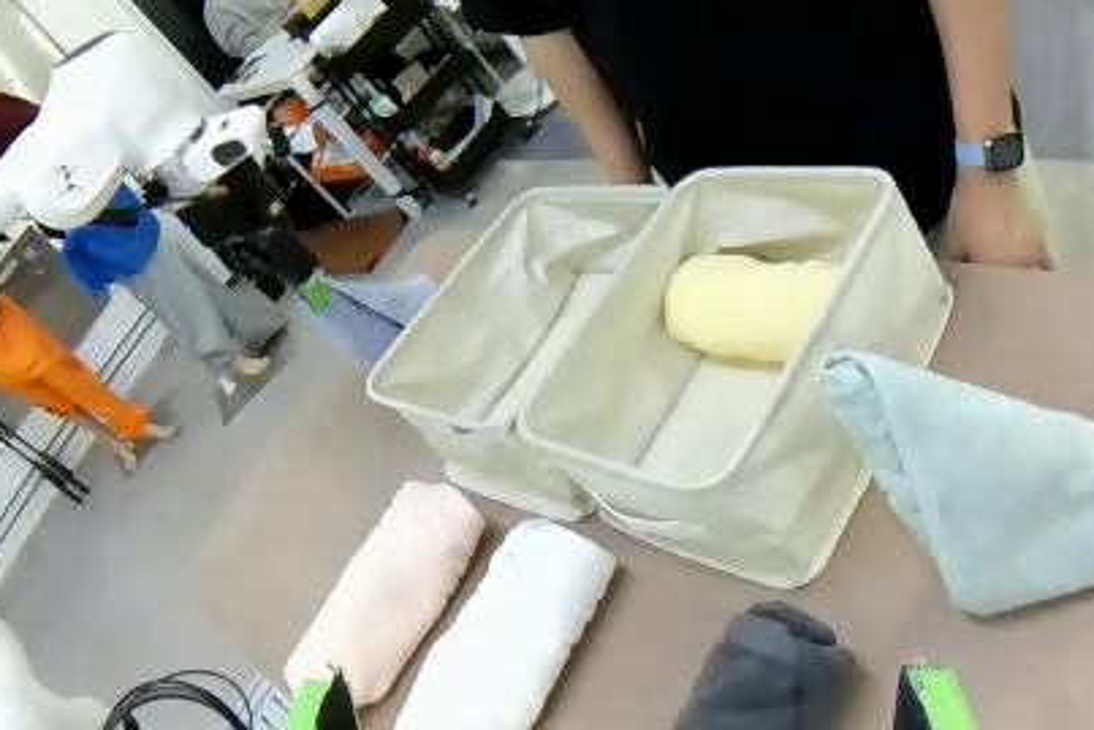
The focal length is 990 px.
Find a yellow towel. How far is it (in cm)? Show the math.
Location: (734, 308)
Endpoints: (746, 359), (753, 258)
Span in the image = √((753 - 746)² + (359 - 258)²) = 101 px
Real span ≈ 8.2 cm
Depth = focal length · real span / span in the image = 990 · 8.2 / 101 = 80.4 cm
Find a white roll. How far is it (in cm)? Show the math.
Location: (487, 679)
Endpoints: (452, 626), (552, 680)
Span in the image = √((552 - 452)² + (680 - 626)²) = 114 px
Real span ≈ 8.6 cm
Depth = focal length · real span / span in the image = 990 · 8.6 / 114 = 74.7 cm
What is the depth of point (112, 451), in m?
3.869
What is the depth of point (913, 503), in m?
0.542
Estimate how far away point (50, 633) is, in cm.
327.7
